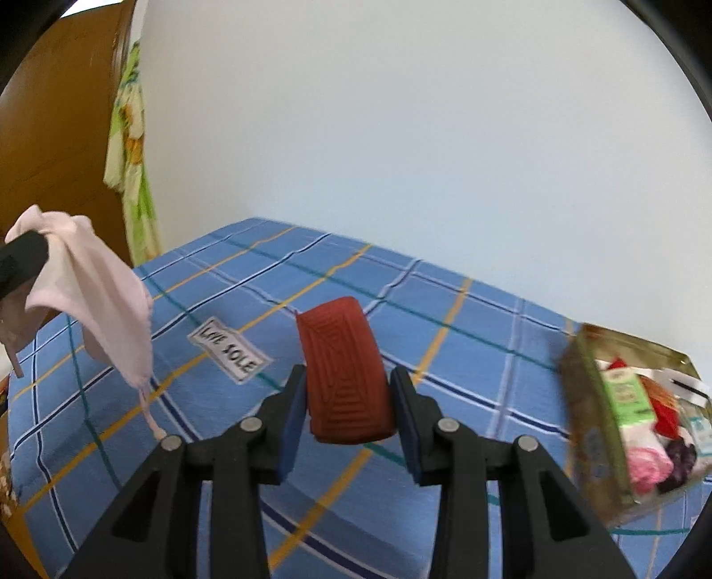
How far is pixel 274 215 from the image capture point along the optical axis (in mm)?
487

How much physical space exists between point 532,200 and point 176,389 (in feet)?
1.299

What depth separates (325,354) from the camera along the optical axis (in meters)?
0.110

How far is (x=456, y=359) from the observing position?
0.217 metres

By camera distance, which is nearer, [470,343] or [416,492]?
[416,492]

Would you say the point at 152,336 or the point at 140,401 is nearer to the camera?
the point at 140,401

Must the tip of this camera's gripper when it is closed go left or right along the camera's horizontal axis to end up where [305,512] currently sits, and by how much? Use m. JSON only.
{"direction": "left", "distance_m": 0.024}

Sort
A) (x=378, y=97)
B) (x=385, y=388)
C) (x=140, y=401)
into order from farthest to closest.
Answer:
1. (x=378, y=97)
2. (x=140, y=401)
3. (x=385, y=388)

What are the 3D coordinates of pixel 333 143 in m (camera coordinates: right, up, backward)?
(-0.021, 0.235, -0.349)

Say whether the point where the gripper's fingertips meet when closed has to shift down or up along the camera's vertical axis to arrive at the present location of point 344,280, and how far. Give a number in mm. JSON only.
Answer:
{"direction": "up", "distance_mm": 64}

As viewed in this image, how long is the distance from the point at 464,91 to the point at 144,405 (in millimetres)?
438

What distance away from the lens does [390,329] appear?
0.248 metres

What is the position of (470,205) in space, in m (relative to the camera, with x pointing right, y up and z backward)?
(0.147, 0.119, -0.290)

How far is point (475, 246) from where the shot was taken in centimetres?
30.9

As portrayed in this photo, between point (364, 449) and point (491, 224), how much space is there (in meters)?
0.279

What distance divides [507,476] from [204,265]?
39.3cm

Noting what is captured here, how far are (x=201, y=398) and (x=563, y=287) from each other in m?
0.394

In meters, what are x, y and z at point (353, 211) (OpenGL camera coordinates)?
(0.008, 0.138, -0.389)

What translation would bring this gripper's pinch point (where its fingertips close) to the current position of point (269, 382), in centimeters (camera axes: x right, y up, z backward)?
(-5.9, -2.2, -6.3)

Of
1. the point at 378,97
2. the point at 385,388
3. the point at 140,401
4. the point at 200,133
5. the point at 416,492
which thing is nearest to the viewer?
the point at 385,388

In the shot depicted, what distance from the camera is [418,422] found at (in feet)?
0.250

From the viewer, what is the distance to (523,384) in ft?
0.625

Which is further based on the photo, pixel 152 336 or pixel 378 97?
pixel 378 97

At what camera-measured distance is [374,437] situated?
3.53 inches

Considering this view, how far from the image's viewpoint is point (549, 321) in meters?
0.259

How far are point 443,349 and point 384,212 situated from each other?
217 millimetres

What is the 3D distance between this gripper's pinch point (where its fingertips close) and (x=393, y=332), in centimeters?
12.3
